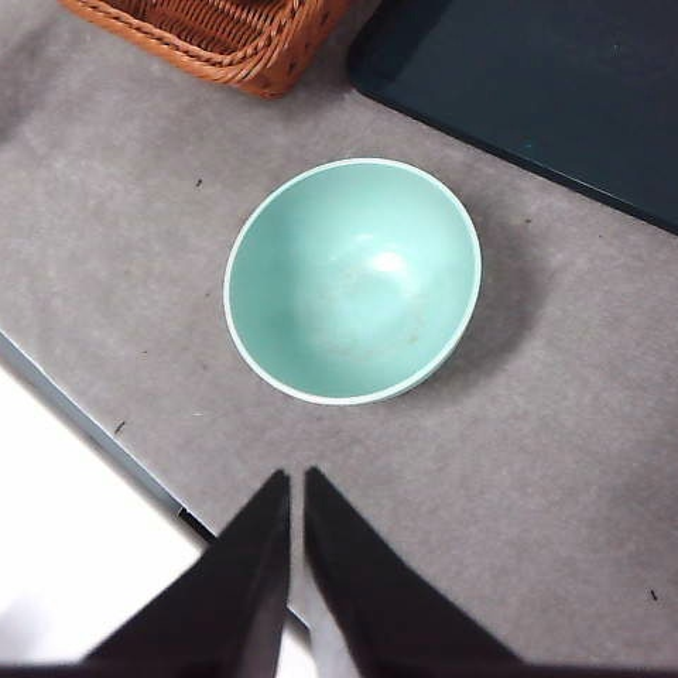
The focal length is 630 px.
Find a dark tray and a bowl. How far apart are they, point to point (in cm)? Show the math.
Dark tray: at (565, 85), depth ~ 34.0 cm
Bowl: at (353, 277), depth ~ 34.5 cm
Offset in the image plane ~ 15.1 cm
Depth offset = 34.5 - 34.0 = 0.5 cm
Total distance = sqrt(offset in the image plane**2 + depth offset**2) = sqrt(15.1**2 + 0.5**2) = 15.1 cm
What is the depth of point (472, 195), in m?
0.342
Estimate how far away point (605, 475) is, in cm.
28.2
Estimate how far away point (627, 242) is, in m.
0.309
